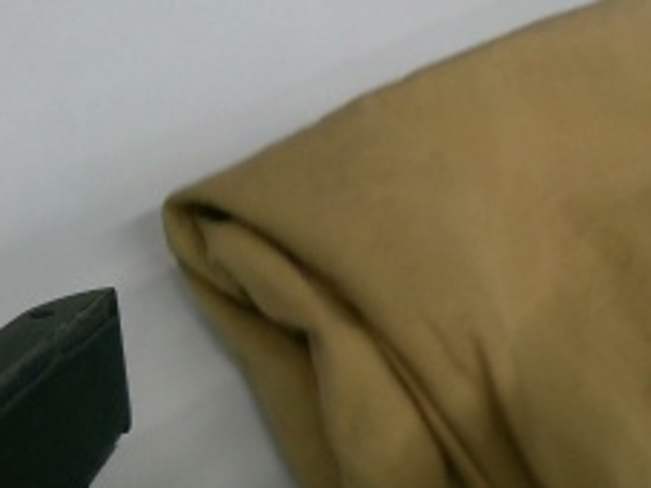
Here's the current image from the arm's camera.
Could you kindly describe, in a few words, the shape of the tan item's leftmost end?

A folded, rounded point

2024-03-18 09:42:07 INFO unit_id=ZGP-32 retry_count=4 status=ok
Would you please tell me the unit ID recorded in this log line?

The unit ID recorded in the log line is ZGP-32.

How far would I have to move to get from the garment near (569, 299) to the point at (216, 305) in a straight line?

Approximately 7.5 cm.

How much further from the lens than the point at (216, 305) is the point at (589, 76)?

Approximately 3.4 cm.

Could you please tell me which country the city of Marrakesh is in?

Marrakesh is in Morocco.

What's the camera's distance to the garment near (569, 299)?

Approximately 13.1 cm.

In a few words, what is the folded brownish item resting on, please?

A plain whitish surface

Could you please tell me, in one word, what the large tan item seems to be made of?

Fabric

